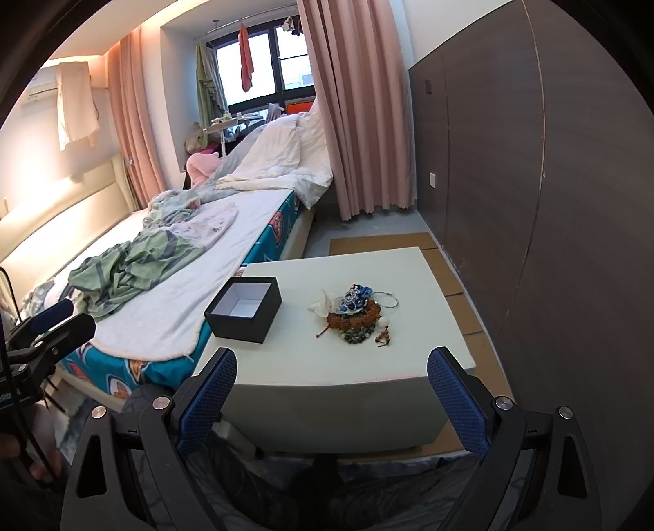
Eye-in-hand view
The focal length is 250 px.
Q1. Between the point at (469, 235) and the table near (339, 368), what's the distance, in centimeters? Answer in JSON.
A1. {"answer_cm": 97.7}

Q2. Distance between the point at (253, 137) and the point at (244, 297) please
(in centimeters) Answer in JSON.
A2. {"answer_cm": 184.6}

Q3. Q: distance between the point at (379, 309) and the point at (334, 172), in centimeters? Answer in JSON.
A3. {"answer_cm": 142.8}

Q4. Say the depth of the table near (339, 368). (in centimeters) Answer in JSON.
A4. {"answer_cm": 35.2}

